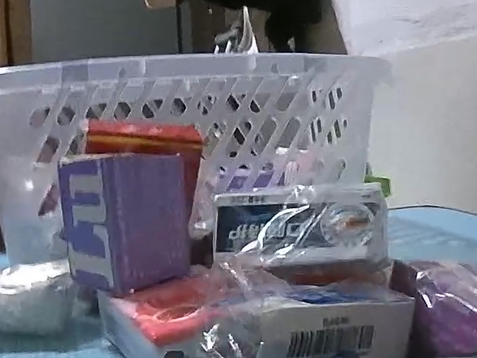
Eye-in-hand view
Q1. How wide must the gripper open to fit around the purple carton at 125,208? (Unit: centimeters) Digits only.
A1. 5

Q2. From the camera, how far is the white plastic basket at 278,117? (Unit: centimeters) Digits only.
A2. 34

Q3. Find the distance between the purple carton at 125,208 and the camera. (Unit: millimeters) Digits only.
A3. 210

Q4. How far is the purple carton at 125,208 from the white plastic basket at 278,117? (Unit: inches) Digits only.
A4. 6

